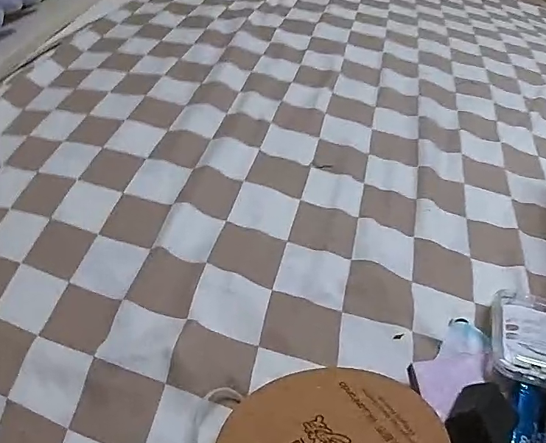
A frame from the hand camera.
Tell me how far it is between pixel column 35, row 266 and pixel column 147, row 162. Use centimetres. 11.3 cm
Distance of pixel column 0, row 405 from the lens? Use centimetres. 19.4 cm
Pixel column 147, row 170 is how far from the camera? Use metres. 0.326 m
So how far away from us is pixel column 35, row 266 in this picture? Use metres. 0.259 m
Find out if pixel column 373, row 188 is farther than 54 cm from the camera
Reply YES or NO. NO
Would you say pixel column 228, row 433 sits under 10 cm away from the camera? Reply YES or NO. NO
